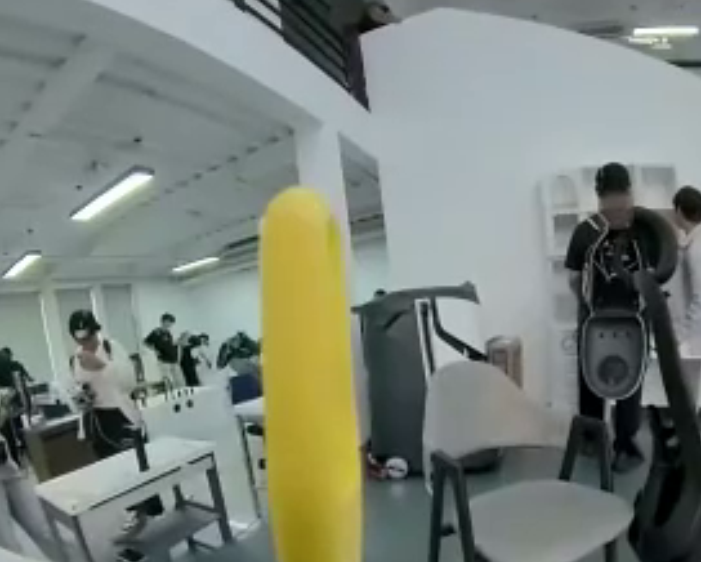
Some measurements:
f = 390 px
Tell me the distance from the camera to the brush near (307, 434). Give it in cm. Return JSON.
=> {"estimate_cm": 7}
How far is pixel (217, 161) beyond pixel (385, 503) as seen from the camera, in cm? Return JSON.
=> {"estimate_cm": 193}
how far away is pixel (194, 163) from the camera in this shot
Give it in cm. Return JSON.
=> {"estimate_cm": 357}
